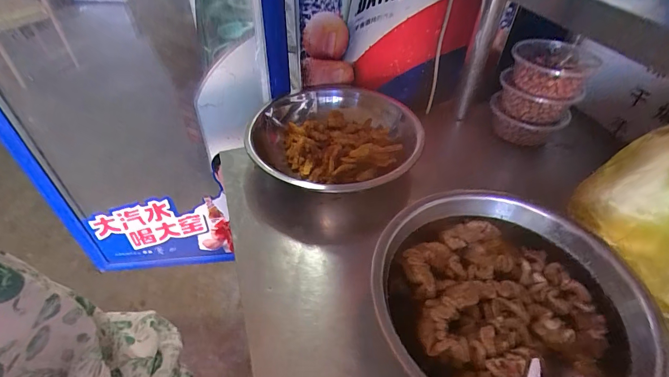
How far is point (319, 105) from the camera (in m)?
0.619
